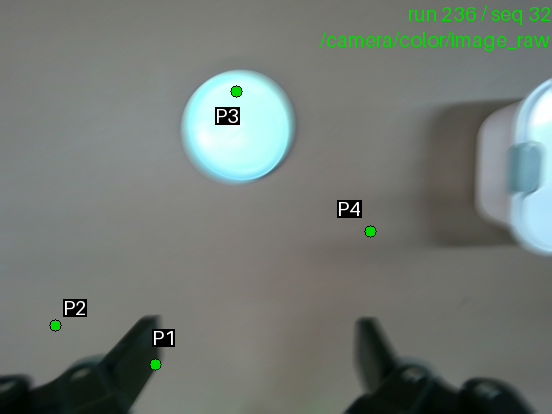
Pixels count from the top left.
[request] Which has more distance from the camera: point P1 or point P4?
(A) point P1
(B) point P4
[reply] (B)
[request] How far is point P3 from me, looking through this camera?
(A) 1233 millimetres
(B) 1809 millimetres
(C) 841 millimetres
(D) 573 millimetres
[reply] (D)
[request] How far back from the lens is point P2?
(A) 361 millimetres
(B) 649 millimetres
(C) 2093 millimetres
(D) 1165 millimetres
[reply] (B)
